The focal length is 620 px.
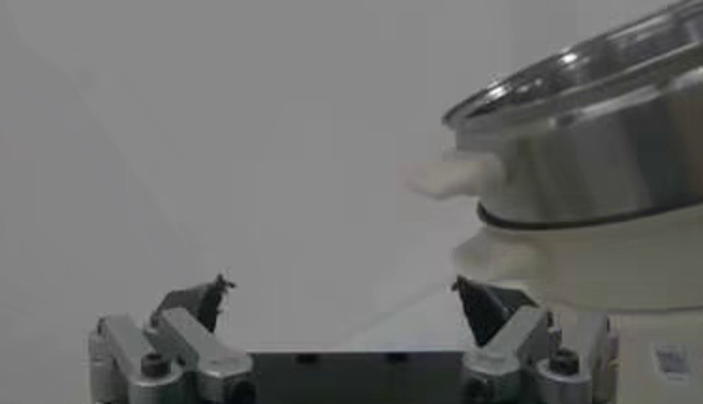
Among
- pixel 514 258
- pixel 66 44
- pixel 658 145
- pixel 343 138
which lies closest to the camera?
pixel 658 145

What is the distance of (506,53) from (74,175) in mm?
512

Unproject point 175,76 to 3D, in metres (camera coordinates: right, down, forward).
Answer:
(-0.182, -0.130, 0.621)

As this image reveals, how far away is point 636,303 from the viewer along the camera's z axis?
31.5 cm

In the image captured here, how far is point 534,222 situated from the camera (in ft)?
1.121

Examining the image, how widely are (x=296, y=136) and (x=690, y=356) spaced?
45.2 centimetres

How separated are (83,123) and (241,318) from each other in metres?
0.266

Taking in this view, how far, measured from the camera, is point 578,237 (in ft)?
1.047

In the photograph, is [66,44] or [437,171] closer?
[437,171]

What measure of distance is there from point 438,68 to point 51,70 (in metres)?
0.423

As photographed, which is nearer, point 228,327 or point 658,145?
point 658,145

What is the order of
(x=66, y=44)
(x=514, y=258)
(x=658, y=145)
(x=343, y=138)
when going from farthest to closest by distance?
1. (x=343, y=138)
2. (x=66, y=44)
3. (x=514, y=258)
4. (x=658, y=145)

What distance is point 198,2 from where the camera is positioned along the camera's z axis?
61.9 cm

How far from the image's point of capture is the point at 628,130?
289 millimetres

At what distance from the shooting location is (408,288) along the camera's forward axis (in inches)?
29.27

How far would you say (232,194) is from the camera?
25.95 inches

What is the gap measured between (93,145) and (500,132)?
0.433 m

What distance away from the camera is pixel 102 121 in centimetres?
60.2

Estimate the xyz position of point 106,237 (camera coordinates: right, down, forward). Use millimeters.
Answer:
(-250, 36, 619)

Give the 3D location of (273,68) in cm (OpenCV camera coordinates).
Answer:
(-8.5, -14.4, 65.6)

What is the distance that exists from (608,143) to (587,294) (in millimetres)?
83

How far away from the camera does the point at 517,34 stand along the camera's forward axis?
0.752m

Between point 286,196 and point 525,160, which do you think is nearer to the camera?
point 525,160
